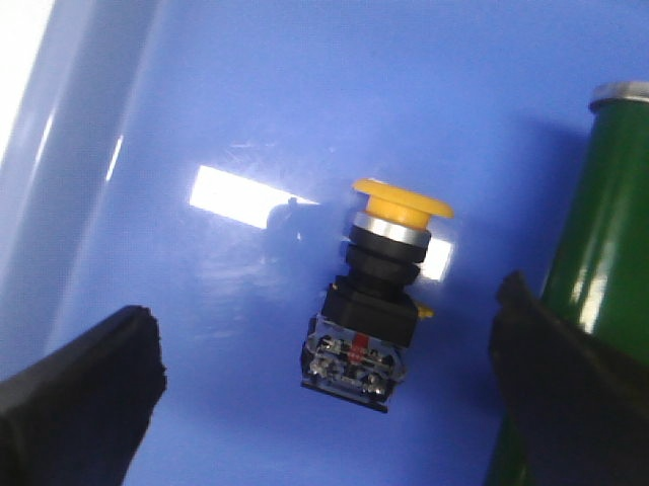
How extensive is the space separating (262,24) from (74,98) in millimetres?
73

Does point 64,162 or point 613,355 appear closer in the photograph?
point 613,355

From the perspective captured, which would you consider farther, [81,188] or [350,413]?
[350,413]

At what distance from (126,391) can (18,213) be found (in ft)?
0.303

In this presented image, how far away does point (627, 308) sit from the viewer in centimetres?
13.0

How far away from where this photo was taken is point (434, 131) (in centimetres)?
19.2

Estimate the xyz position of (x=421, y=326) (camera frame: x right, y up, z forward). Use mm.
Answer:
(37, -40, 192)

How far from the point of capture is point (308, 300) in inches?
7.57

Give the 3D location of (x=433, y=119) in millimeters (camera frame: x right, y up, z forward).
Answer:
(41, 39, 192)

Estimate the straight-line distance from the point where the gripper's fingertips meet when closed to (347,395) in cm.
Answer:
5.8

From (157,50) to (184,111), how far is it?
23 millimetres

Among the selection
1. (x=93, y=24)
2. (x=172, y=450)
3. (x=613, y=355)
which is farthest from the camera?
(x=172, y=450)

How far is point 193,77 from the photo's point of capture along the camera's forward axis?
19.2 cm

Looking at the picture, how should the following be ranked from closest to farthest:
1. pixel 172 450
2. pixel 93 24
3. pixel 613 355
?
pixel 613 355, pixel 93 24, pixel 172 450

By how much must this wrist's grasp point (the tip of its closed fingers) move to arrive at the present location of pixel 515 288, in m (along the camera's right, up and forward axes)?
(0.046, 0.017, 0.004)

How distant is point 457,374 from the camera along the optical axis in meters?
0.193

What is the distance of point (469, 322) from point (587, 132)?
8.6 centimetres

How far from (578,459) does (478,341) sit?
0.364ft

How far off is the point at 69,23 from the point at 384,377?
154mm

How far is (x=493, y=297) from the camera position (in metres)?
0.193

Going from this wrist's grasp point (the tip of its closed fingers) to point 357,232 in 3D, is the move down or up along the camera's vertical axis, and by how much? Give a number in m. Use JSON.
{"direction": "up", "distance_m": 0.030}

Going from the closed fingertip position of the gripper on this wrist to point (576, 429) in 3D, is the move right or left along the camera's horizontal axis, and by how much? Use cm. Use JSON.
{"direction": "right", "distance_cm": 4.2}

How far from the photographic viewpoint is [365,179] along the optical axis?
6.91 inches

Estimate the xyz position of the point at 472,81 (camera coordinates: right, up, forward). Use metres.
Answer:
(0.056, 0.054, 0.192)

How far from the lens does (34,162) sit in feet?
0.528

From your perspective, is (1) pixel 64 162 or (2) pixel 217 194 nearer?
(1) pixel 64 162

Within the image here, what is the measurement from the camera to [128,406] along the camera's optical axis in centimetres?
10.0
